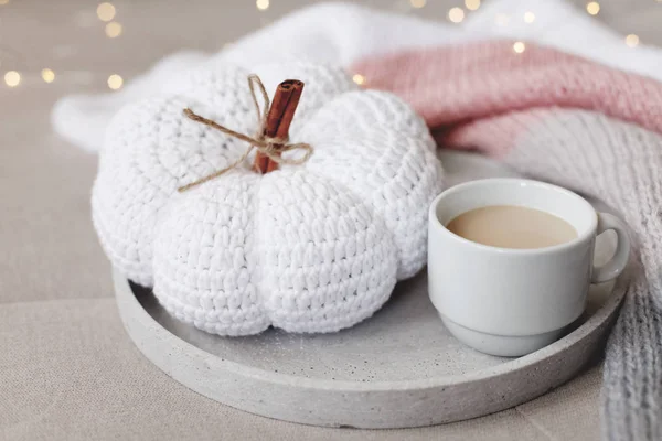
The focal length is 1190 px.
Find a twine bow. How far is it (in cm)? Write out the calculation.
Pixel: (254, 140)
Opposite edges: (178, 189), (311, 146)
Span in the image = sqrt((311 - 178)**2 + (189 - 146)**2) = 140 px
Physical span ~ 7.2 cm
Distance from the camera = focal length * physical span / span in the image = 1190 * 7.2 / 140 = 61.2 cm
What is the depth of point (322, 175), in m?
0.602
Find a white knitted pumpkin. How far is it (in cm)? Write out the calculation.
Pixel: (267, 216)
Opposite edges: (95, 203), (436, 193)
Span in the image = sqrt((436 - 95)**2 + (203 - 193)**2) = 341 px
Physical span ~ 17.0 cm
Distance from the camera = focal length * physical span / span in the image = 1190 * 17.0 / 341 = 59.3 cm
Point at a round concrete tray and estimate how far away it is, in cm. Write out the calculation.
Pixel: (365, 358)
Opposite edges: (153, 363), (599, 350)
Span in the image = sqrt((599 - 153)**2 + (363 - 350)**2) = 446 px
Physical span ~ 21.5 cm
Distance from the camera = focal length * physical span / span in the image = 1190 * 21.5 / 446 = 57.4 cm
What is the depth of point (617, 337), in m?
0.583
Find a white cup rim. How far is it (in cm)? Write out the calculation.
Pixel: (514, 250)
Opposite edges: (430, 206), (596, 226)
Span in the image = sqrt((596 - 430)**2 + (226 - 206)**2) = 167 px
Physical span ~ 7.8 cm
Distance from the camera = focal length * physical span / span in the image = 1190 * 7.8 / 167 = 55.6 cm
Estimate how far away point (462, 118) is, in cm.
78.6
